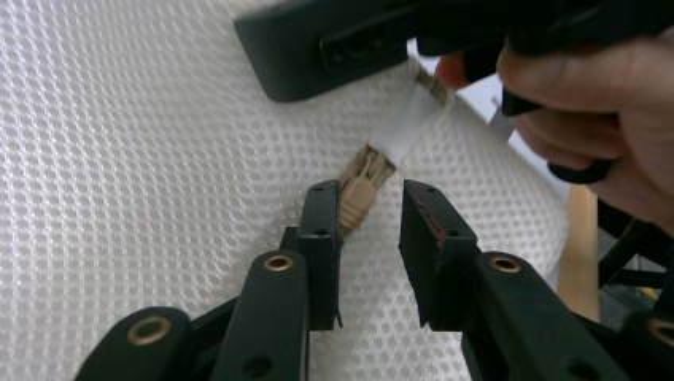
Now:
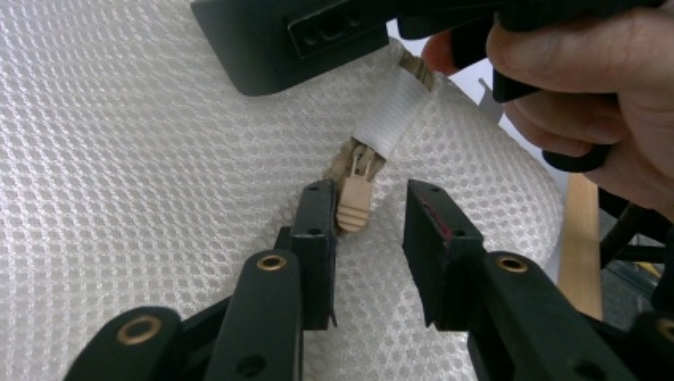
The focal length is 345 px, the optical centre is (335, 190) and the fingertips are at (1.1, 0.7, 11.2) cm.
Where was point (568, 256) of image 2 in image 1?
[566, 273]
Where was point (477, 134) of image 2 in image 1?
[485, 149]
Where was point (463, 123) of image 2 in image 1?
[472, 138]
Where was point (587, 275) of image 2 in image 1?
[585, 291]
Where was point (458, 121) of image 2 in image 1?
[468, 136]
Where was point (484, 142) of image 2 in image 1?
[491, 157]
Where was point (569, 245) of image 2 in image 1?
[568, 263]
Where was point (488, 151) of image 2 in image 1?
[495, 166]
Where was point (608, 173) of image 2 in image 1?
[609, 186]
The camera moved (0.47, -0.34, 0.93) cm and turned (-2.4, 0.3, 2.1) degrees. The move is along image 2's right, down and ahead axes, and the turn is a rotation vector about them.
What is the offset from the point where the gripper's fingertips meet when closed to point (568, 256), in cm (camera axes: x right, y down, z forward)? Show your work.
In image 1: (566, 273)
Lens distortion: small
With the camera's turn undone = (566, 273) rotated by (2.4, -0.3, -2.1) degrees = (564, 249)
Disparity in y = 249 - 256 = -7 px, too small to triangulate
Estimated depth ~ 18.3 cm
Right of the camera ~ 12.5 cm
Down from the camera ~ 3.6 cm
Offset = (right, down, depth) - fingertips = (12.5, 3.6, 18.3) - (1.1, 0.7, 11.2) = (11.4, 2.9, 7.1) cm
Would closing now pinch that exact spot? no
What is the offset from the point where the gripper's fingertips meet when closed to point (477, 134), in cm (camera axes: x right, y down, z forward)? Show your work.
In image 1: (485, 149)
Lens distortion: small
With the camera's turn undone = (485, 149) rotated by (2.4, -0.3, -2.1) degrees = (482, 129)
Disparity in x = 482 - 477 = 5 px, too small to triangulate
Estimated depth ~ 11.9 cm
Right of the camera = (x - centre x) * depth / focal length = (477 - 335) * 11.9 / 345 = 4.9 cm
Down from the camera = (y - centre y) * depth / focal length = (134 - 190) * 11.9 / 345 = -1.9 cm
Offset = (right, down, depth) - fingertips = (4.9, -1.9, 11.9) - (1.1, 0.7, 11.2) = (3.8, -2.6, 0.7) cm
Would closing now pinch that exact spot? no
